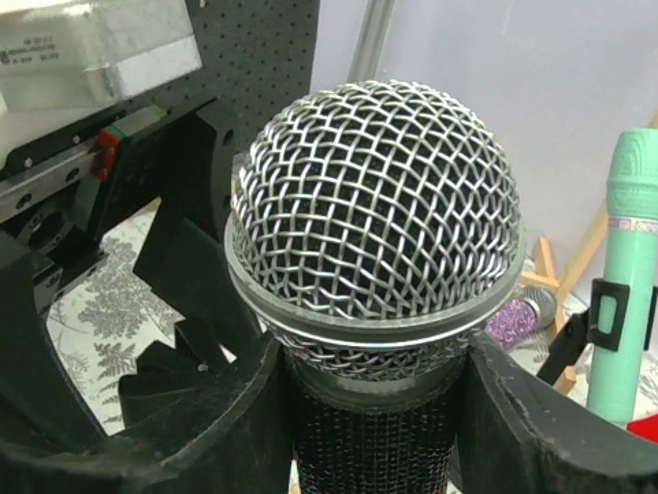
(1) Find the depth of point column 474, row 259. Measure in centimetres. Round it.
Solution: About 9 cm.
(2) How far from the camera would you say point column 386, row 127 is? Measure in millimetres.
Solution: About 91 mm.
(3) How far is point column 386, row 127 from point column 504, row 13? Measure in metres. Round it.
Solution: About 0.79 m.
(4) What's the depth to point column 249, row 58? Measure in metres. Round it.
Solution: About 0.69 m.
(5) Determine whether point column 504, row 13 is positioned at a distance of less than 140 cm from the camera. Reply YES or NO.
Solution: YES.
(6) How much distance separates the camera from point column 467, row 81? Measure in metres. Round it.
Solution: About 0.86 m.
